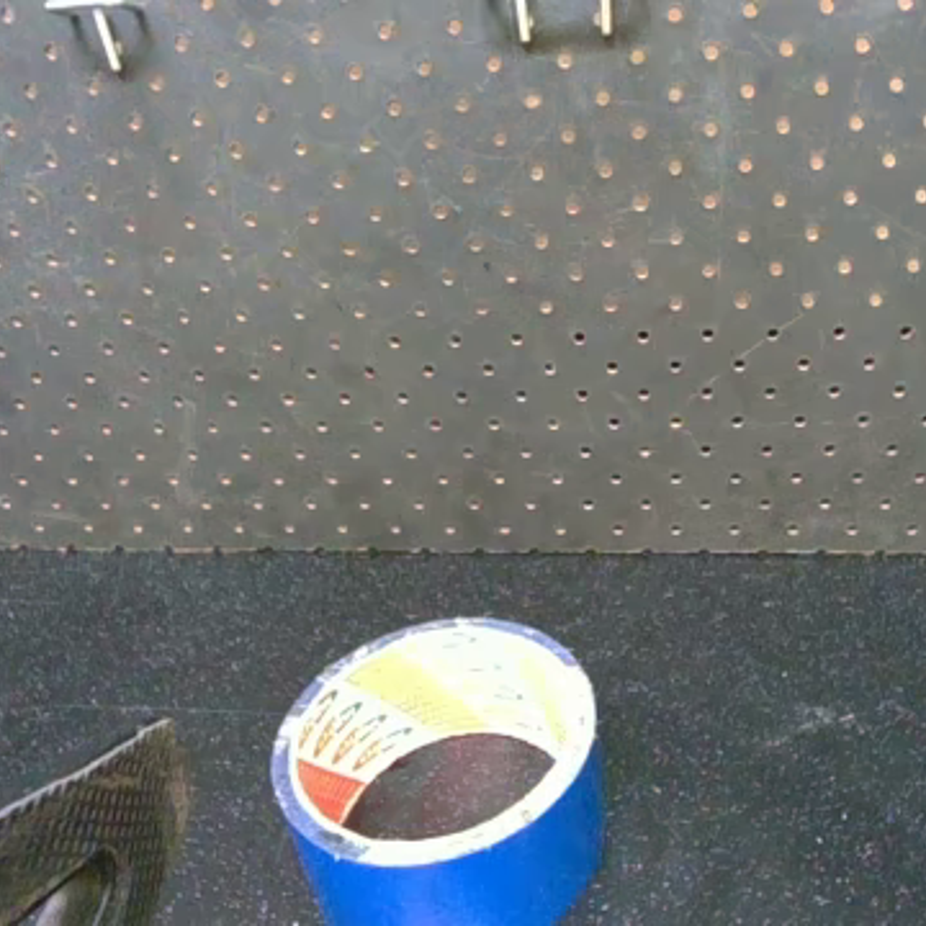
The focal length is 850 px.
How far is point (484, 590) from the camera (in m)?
0.368
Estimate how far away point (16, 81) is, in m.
0.316
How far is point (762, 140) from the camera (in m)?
0.298
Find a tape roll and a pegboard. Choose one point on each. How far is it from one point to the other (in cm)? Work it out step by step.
Tape roll: pixel (435, 749), depth ≈ 29.6 cm
Pegboard: pixel (783, 273), depth ≈ 31.9 cm
Offset across the image ≈ 21.5 cm
Depth offset = 31.9 - 29.6 = 2.3 cm
Total distance = √(offset across the image² + depth offset²) = √(21.5² + 2.3²) = 21.6 cm
